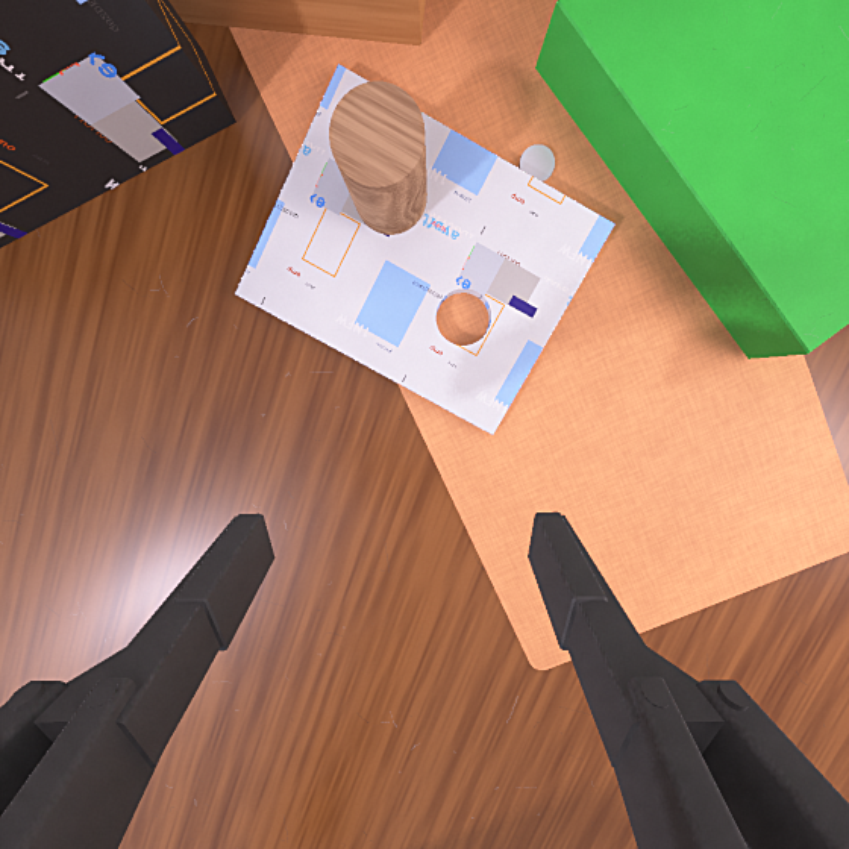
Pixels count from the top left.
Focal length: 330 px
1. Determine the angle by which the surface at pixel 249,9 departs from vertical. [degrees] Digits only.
0
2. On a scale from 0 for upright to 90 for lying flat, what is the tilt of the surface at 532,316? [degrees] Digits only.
90
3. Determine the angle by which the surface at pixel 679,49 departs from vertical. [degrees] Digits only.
90
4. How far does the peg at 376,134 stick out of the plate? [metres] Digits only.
0.04
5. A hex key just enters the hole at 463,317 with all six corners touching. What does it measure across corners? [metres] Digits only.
0.03
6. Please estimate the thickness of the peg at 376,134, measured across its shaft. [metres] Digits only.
0.04
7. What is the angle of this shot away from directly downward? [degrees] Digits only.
7
